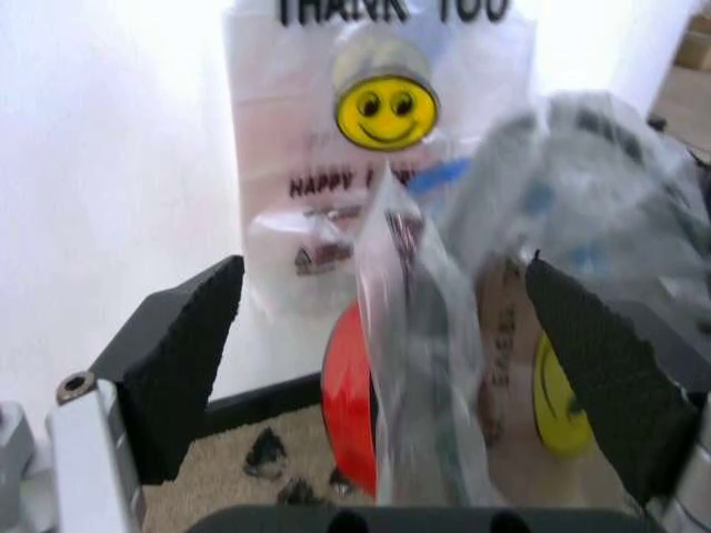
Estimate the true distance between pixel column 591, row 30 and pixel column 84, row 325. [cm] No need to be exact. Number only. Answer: 68
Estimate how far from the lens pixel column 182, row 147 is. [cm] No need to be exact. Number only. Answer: 36
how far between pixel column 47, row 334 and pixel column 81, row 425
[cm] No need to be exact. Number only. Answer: 44
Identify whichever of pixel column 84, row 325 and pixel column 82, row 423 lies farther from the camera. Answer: pixel column 84, row 325
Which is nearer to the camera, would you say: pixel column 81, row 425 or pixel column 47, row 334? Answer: pixel column 81, row 425
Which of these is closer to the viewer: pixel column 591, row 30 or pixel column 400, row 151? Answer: pixel column 400, row 151
